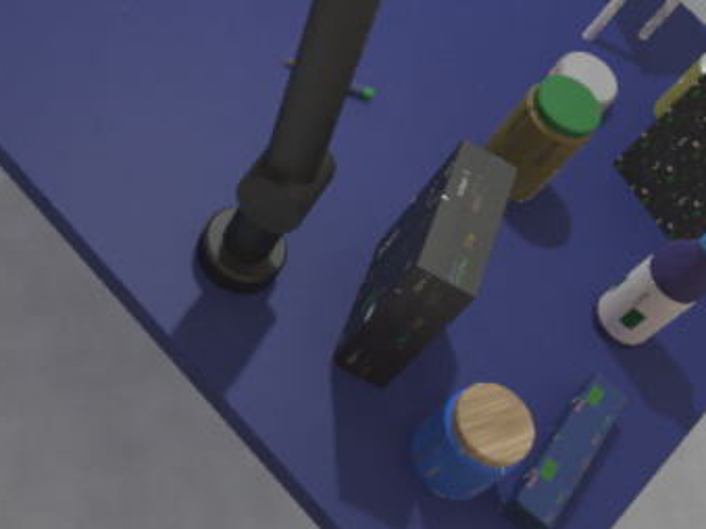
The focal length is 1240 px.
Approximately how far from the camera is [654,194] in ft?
5.086

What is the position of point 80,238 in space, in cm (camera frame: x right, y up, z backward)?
(-27.6, 2.6, -123.8)

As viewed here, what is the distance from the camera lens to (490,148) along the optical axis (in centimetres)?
146.2

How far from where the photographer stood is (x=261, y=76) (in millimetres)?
1433

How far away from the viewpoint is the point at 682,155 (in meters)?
1.498

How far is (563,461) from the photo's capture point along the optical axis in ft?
4.227

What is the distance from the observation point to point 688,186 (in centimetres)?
150.7

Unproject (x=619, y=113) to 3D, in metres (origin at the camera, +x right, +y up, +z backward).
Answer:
(0.346, 0.197, -1.638)

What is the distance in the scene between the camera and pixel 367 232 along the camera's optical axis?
4.536ft

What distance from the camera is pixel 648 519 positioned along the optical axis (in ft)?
7.274

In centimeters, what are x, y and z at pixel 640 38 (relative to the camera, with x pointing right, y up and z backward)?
(39.5, 31.2, -173.0)

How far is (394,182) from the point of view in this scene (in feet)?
4.701
